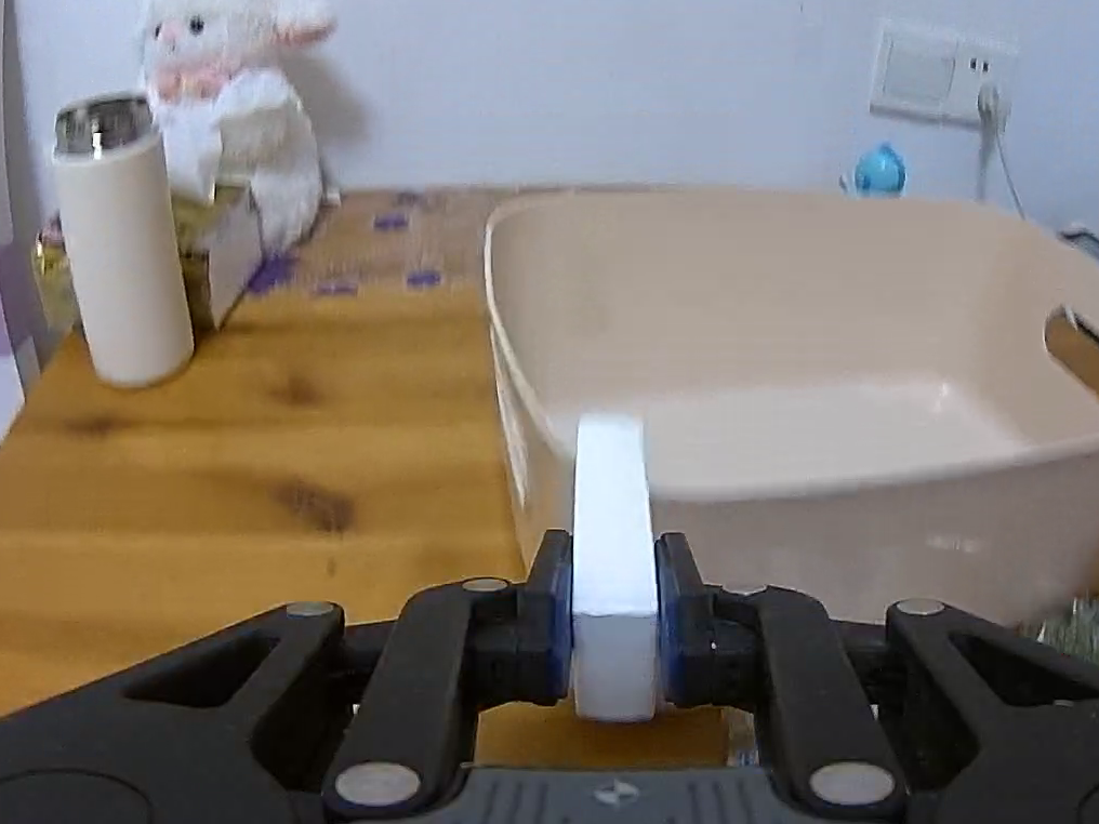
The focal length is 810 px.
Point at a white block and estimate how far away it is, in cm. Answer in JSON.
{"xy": [612, 501], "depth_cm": 14.2}
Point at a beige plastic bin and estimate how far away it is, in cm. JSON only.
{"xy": [859, 408], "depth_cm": 43.2}
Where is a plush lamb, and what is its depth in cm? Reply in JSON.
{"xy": [222, 17], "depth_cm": 47.2}
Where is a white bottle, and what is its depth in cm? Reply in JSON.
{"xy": [114, 194], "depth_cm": 33.8}
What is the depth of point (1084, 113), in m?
0.782
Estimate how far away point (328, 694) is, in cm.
8.3
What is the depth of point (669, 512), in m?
0.193
